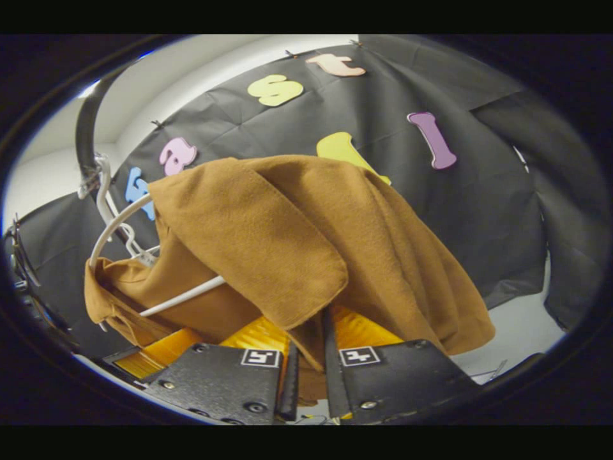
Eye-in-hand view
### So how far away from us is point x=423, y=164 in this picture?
680 millimetres

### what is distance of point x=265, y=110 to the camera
747 millimetres

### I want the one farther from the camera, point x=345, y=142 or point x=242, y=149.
Point x=242, y=149

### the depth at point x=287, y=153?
798 millimetres

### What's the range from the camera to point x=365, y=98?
632 millimetres

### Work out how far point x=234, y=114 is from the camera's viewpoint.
788 millimetres

